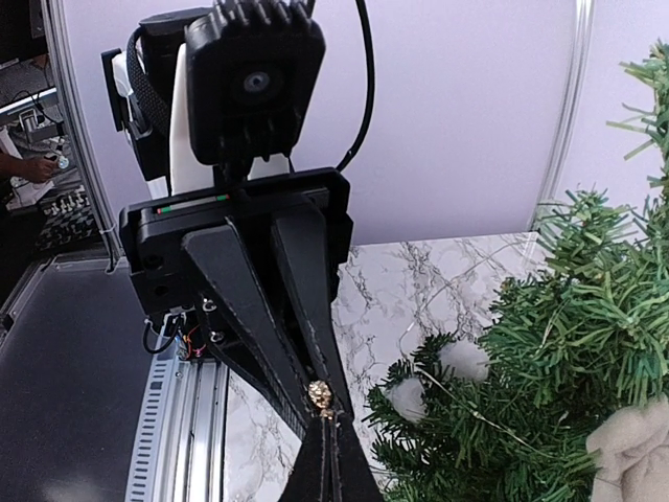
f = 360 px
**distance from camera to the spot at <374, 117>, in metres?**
The camera is 0.644 metres from the spot at <374, 117>.

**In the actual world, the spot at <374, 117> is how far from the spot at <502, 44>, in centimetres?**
roughly 30.9 centimetres

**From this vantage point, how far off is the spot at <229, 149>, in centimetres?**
I'd say 10.4 centimetres.

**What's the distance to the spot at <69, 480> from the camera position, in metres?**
The depth is 0.329 metres.

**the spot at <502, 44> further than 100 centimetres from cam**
no

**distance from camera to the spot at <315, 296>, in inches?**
Depth: 4.7 inches.

